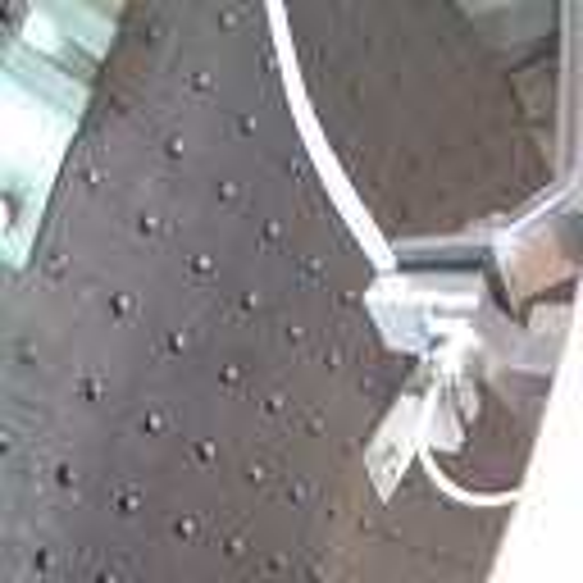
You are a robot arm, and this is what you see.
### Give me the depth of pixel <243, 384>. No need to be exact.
Around 8 in.

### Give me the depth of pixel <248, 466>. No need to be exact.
Around 8 in.

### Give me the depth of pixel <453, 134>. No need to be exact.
Around 12 in.

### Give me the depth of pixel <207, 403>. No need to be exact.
Around 8 in.

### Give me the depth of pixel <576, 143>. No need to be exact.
Around 20 in.

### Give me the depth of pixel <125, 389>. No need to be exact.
Around 7 in.

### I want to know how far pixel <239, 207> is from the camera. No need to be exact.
Around 8 in.

